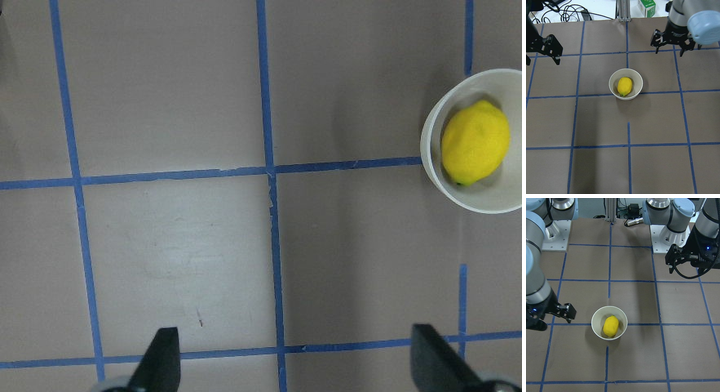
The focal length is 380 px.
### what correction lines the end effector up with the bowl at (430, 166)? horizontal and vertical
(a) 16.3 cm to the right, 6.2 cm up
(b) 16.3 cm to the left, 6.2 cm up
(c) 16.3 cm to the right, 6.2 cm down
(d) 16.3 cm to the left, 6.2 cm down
(a) 16.3 cm to the right, 6.2 cm up

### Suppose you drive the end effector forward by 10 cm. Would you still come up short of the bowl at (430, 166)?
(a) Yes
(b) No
(a) Yes

